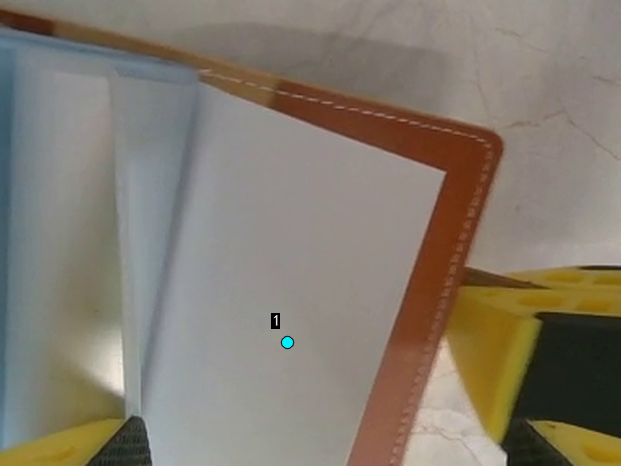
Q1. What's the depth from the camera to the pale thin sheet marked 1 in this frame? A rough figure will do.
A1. ~4 inches

